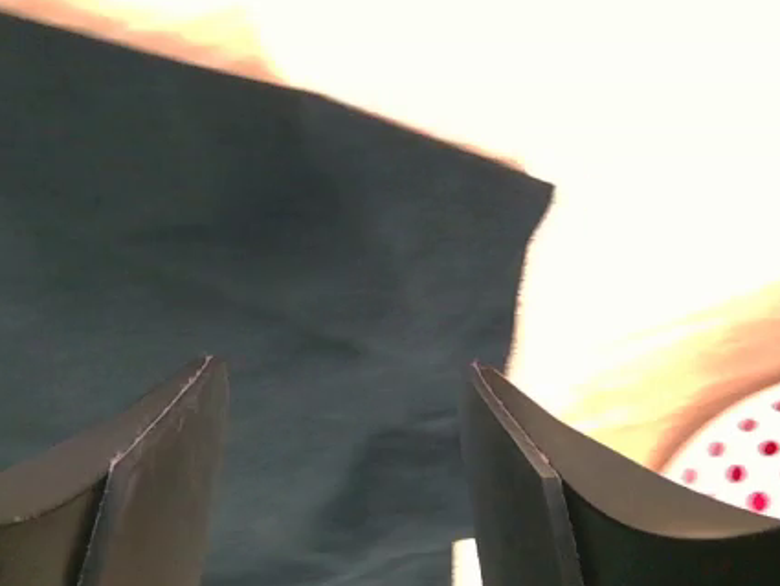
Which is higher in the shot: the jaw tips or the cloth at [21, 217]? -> the cloth at [21, 217]
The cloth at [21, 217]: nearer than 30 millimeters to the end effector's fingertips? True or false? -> false
